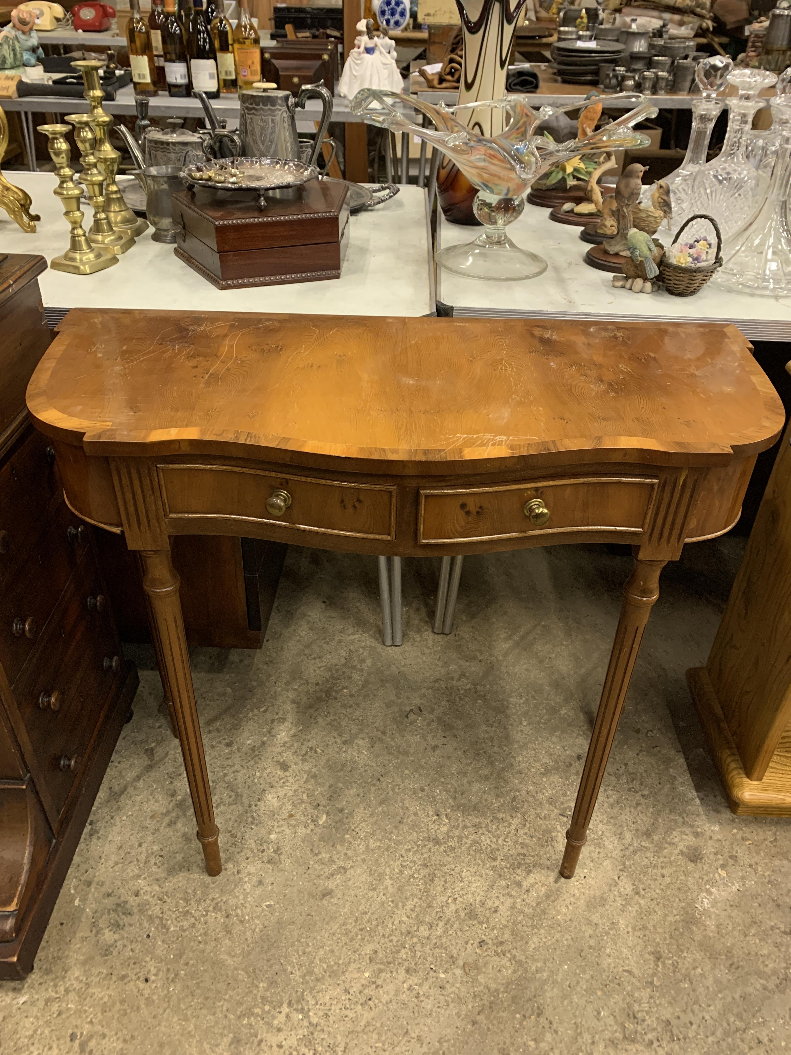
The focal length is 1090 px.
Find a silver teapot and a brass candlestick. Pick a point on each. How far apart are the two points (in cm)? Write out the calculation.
Silver teapot: at (269, 124), depth: about 170.9 cm
Brass candlestick: at (108, 152), depth: about 165.7 cm
Gap in the image plane: about 24.7 cm
Depth gap = 170.9 - 165.7 = 5.2 cm
Distance = sqrt(gap in the image plane^2 + depth gap^2) = sqrt(24.7^2 + 5.2^2) = 25.2 cm
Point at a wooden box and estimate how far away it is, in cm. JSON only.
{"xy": [264, 234], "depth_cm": 156.7}
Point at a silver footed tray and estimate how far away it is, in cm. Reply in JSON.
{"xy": [249, 174], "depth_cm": 162.6}
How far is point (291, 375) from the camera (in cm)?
126.7
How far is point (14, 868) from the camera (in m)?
1.39
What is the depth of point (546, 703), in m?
1.78
